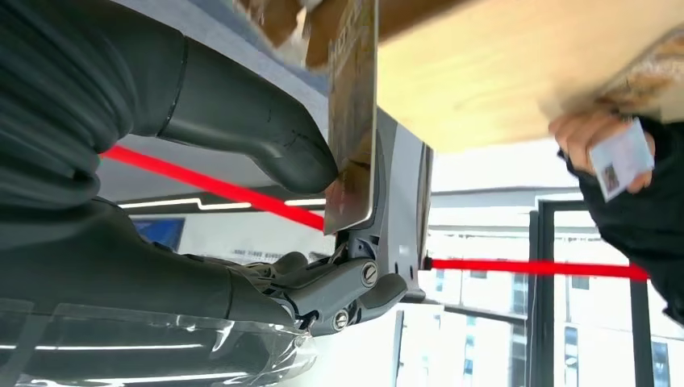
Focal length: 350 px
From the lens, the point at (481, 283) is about 381 centimetres away.
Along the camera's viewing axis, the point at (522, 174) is 280 centimetres out.
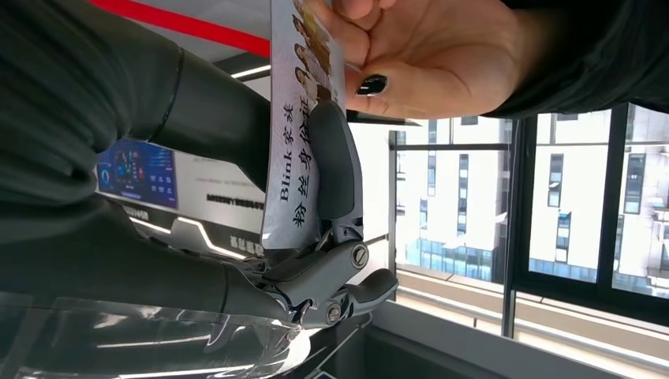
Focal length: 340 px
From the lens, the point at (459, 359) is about 310 centimetres away.
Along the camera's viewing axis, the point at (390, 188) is 425 centimetres out.
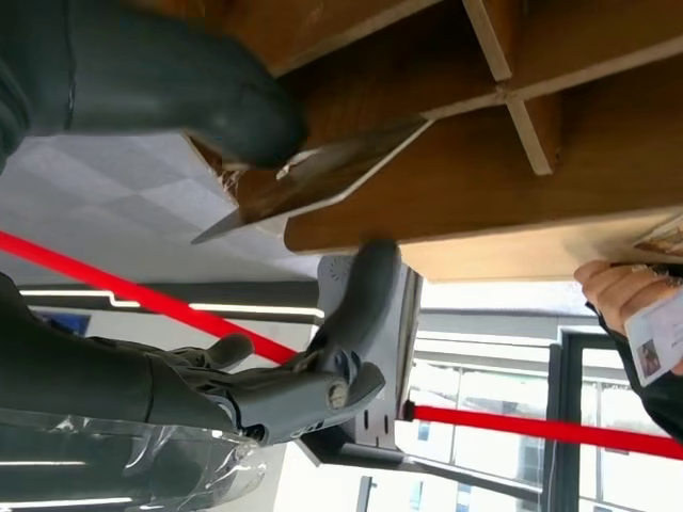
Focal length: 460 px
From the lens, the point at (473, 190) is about 14 centimetres away.
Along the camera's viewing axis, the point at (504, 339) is 344 centimetres out.
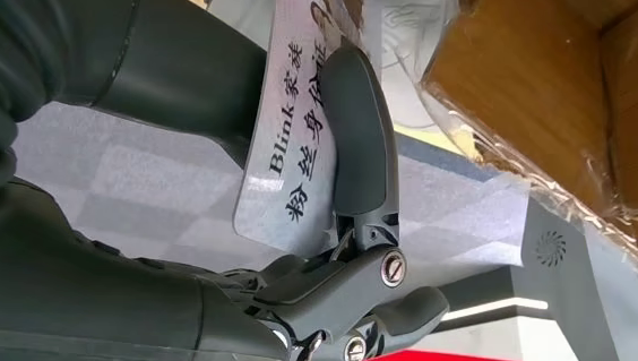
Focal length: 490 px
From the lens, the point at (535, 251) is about 125 centimetres away.
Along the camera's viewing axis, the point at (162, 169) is 207 centimetres out.
